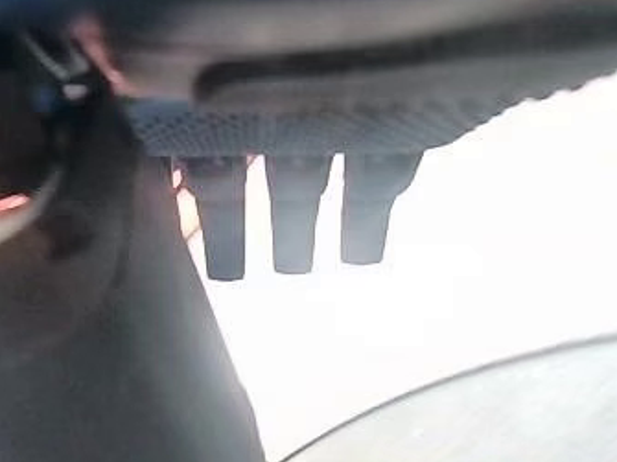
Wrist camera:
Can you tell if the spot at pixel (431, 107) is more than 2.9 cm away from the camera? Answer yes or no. yes
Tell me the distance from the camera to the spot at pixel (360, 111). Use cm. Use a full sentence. The spot at pixel (360, 111) appears at a camera distance of 6.6 cm.
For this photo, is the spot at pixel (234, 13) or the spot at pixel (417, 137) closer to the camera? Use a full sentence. Of the spot at pixel (234, 13) and the spot at pixel (417, 137), the camera is closer to the spot at pixel (234, 13).
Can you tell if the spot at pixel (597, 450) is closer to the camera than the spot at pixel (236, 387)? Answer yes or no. no
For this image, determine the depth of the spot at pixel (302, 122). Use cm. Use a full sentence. The spot at pixel (302, 122) sits 6.8 cm from the camera.
